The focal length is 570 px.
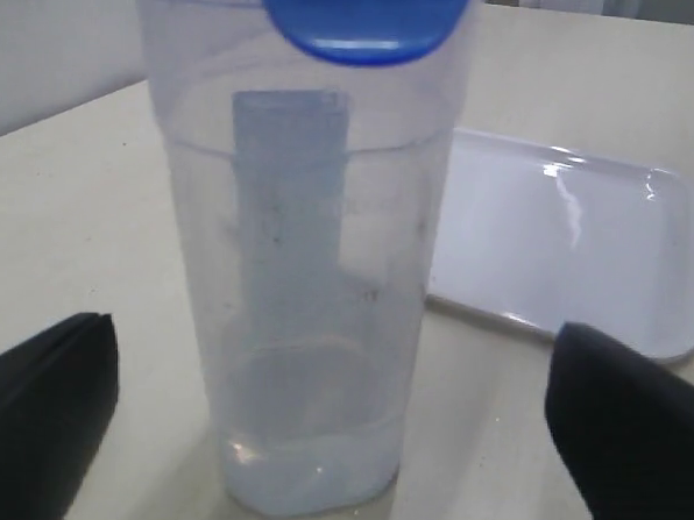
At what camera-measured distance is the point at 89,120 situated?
1.502 feet

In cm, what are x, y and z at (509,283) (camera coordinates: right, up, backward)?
(7.9, -1.1, -28.1)

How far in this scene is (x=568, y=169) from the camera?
38.2 cm

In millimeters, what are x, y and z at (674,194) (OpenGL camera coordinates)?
(198, 40, -352)

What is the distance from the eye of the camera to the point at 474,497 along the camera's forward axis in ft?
0.626

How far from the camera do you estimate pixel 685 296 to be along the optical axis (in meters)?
0.270

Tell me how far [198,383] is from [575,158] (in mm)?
292

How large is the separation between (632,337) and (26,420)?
238 mm

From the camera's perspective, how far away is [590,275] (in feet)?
0.939

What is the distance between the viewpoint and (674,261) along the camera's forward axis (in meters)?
0.295

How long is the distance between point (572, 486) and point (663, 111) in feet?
1.265

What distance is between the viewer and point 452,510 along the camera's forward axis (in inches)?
7.37

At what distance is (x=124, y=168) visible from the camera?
38.8 cm

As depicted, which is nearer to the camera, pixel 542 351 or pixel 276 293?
pixel 276 293

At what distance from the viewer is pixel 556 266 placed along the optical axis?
0.292 m

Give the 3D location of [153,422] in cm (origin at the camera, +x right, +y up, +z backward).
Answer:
(-7.1, -6.0, -21.4)

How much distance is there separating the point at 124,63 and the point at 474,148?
33.2 centimetres

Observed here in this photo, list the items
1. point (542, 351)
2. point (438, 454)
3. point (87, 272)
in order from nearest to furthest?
point (438, 454) < point (542, 351) < point (87, 272)

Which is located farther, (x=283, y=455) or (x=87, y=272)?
(x=87, y=272)

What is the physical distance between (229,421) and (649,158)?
351 mm

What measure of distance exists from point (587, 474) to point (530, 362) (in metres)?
0.151

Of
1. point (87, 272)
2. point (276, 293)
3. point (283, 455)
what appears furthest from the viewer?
point (87, 272)

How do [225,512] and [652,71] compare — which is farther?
[652,71]
